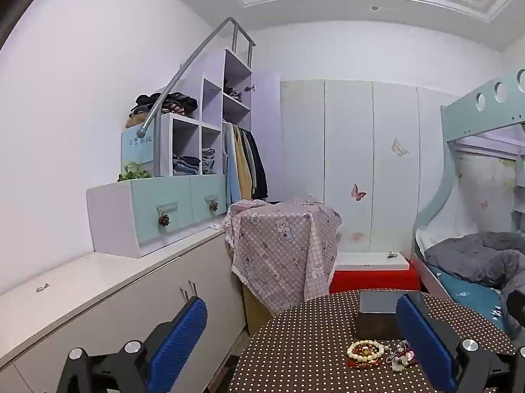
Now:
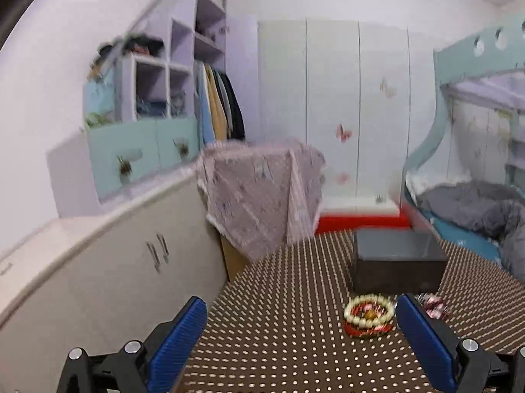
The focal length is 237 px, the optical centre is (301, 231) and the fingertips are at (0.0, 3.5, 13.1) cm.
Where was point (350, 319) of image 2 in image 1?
[351, 355]
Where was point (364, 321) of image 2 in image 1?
[361, 357]
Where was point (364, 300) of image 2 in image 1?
[363, 343]
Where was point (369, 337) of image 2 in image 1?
[364, 368]
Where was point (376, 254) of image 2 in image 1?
[374, 311]
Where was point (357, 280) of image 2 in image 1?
[359, 328]
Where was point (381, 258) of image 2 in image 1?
[379, 311]
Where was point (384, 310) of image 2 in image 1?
[376, 349]
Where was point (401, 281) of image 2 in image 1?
[393, 329]
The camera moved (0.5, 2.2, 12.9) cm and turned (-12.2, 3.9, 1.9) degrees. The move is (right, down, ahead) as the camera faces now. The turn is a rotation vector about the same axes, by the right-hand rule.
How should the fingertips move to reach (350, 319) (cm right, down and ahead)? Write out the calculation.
Match in image 1: (351, 355)
Lens distortion: too large to triangulate
Depth ≈ 28.3 cm
Right of the camera ≈ 6.4 cm
Down from the camera ≈ 11.2 cm
From the fingertips = (right, down, depth) - fingertips = (6.4, 11.2, 28.3) - (0.0, 3.5, 13.1) = (6.4, 7.7, 15.2) cm
Between the fingers? no
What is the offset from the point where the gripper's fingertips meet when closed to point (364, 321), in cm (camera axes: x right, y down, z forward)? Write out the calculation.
Match in image 1: (361, 357)
Lens distortion: too large to triangulate
Depth ≈ 27.4 cm
Right of the camera ≈ 7.9 cm
Down from the camera ≈ 11.3 cm
From the fingertips = (right, down, depth) - fingertips = (7.9, 11.3, 27.4) - (0.0, 3.5, 13.1) = (7.9, 7.8, 14.3) cm
Between the fingers? no
